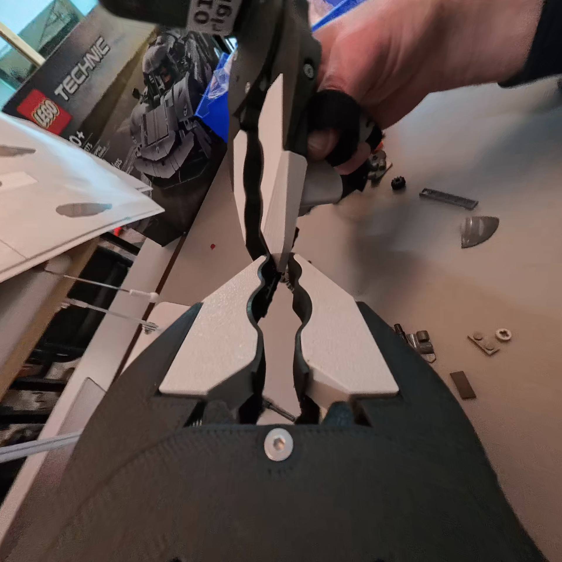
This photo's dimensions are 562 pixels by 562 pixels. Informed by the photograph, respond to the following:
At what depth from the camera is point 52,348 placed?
3.097 feet

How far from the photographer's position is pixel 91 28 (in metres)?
0.330

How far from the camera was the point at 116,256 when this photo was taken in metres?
1.150

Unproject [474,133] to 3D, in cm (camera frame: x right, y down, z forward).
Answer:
(18.8, -14.3, 22.9)

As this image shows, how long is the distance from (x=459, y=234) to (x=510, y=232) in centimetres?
3.1

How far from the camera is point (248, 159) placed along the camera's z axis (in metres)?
0.158

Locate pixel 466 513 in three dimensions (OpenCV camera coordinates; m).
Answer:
(0.032, 0.040, 0.041)

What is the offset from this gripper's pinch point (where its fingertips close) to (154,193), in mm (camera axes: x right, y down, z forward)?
(-224, -138, 264)

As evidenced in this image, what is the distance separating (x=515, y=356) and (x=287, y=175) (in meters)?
0.181

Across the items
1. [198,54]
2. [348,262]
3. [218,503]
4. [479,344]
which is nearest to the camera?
[218,503]

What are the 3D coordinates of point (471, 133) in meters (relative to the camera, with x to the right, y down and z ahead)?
(0.186, -0.144, 0.230)

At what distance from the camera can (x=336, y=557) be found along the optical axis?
3.6cm

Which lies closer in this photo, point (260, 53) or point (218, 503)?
point (218, 503)

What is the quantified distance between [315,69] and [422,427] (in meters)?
0.151

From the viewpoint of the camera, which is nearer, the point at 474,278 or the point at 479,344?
the point at 479,344

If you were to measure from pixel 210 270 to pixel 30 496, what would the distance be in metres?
0.452

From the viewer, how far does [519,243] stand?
6.84 inches

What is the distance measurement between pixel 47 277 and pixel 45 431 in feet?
1.416

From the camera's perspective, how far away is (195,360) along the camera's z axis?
0.071m

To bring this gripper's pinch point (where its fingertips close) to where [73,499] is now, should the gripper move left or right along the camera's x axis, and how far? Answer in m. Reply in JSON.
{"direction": "left", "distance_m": 0.040}

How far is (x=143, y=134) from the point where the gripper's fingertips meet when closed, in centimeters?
40.5

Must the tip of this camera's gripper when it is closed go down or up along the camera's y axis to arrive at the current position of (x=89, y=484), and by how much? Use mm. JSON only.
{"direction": "down", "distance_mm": 56}

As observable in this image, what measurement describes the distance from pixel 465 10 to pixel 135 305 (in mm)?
542

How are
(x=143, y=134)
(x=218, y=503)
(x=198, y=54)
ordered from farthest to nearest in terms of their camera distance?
(x=198, y=54)
(x=143, y=134)
(x=218, y=503)

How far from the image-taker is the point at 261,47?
13.1 cm

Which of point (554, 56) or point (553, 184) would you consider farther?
point (553, 184)

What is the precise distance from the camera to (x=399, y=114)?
0.183 m
